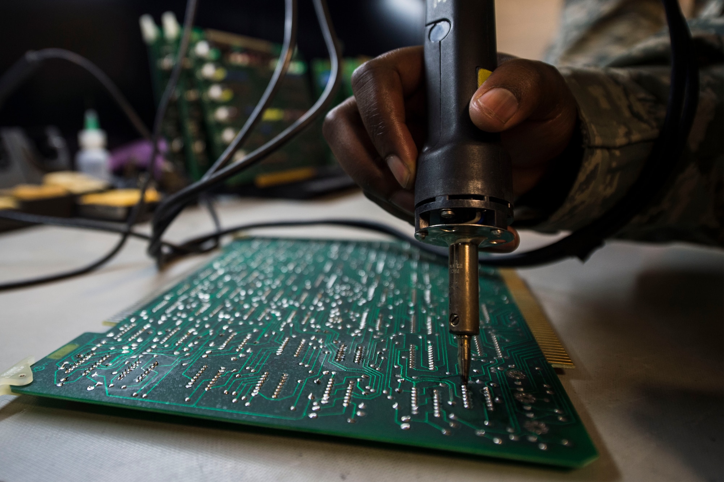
How far back from the large green circuit board at pixel column 329, row 355 is the white bottle at pixel column 92, row 149 along the optical axis, in m? -> Roughly 0.393 m.
Q: distance between the brass nozzle at pixel column 463, row 301 and the white bottle at pixel column 92, row 149, in m? -> Roughly 0.577 m.
the point at column 613, row 0 further from lens than the gold edge connector at pixel column 537, row 321
(yes/no) -> Yes.
What is the depth value of the brass nozzle at pixel column 463, row 301, in m? -> Roughly 0.188 m.
Tell me how far into the scene the point at column 89, row 13 sits, measured from the camera. Report lengths in m. -> Roughly 0.590 m.
What distance is the point at column 355, row 385 from the camera at, in m? -> Roughly 0.204 m.
Report the depth value at the point at column 91, row 37. Report lengths in m. -> Roughly 0.598 m.
